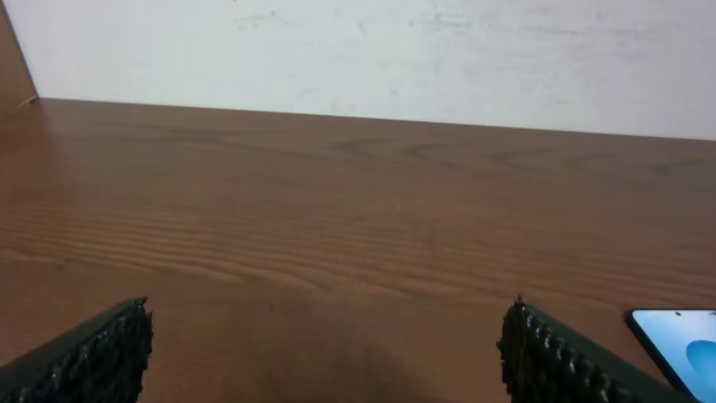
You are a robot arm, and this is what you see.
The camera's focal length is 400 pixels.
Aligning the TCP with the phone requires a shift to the right.
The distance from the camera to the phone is twenty-eight centimetres.
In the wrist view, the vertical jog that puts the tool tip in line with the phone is fifteen centimetres down.
